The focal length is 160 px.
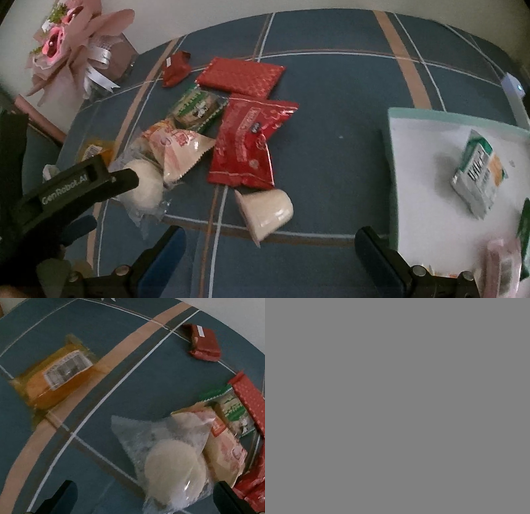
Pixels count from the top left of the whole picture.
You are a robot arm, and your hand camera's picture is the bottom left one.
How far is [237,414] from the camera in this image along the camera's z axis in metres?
0.16

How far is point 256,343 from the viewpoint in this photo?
10.89 inches

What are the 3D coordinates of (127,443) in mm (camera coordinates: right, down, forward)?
(-4, 29, 124)

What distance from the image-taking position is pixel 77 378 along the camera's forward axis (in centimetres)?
16.1

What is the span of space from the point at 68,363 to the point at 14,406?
0.330 feet

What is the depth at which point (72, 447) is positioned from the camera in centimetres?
15.3

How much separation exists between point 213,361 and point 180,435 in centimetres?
17.3

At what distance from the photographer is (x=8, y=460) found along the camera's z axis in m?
0.14

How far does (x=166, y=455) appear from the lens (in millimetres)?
112

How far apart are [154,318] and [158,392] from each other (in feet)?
0.54

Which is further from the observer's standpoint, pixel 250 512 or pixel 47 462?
pixel 47 462

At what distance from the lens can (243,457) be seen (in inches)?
4.70

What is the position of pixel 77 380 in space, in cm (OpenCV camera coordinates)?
(-5.9, -2.9, 16.6)

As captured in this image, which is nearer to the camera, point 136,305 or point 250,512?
point 250,512

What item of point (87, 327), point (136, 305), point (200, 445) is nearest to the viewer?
point (200, 445)

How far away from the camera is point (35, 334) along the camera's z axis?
0.23 m

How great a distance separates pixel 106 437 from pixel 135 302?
28.7 cm
